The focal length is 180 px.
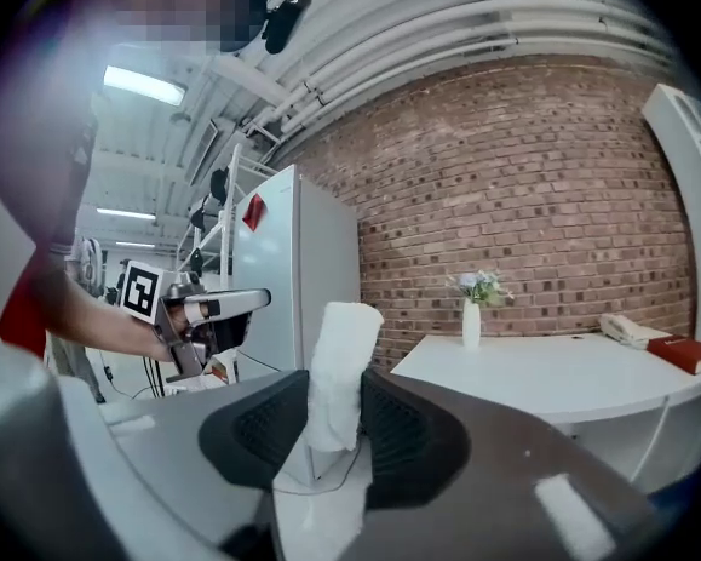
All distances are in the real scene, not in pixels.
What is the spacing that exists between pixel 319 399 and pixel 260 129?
7.174 ft

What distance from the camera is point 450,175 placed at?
895 millimetres

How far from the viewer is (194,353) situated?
0.189 meters

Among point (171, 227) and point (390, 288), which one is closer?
point (390, 288)

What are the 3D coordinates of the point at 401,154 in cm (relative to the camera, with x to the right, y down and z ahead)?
(34.4, -82.2, 105.5)

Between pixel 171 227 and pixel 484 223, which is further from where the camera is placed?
pixel 171 227

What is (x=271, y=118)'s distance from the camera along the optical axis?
4.092 ft

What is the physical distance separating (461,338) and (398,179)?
0.978 metres

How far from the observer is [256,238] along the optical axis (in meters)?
0.778

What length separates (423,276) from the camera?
98.4 cm

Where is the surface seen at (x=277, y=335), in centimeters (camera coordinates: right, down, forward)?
(-28.8, 21.8, 67.7)

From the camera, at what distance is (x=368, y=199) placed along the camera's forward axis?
118.4 cm

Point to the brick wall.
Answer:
(518, 184)

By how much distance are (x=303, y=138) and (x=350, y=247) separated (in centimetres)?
150.1

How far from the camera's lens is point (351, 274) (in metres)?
1.050

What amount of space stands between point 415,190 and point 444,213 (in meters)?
0.228

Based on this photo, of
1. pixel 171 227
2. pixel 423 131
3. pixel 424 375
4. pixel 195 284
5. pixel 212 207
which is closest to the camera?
pixel 195 284

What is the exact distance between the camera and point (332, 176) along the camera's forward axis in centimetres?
137.1
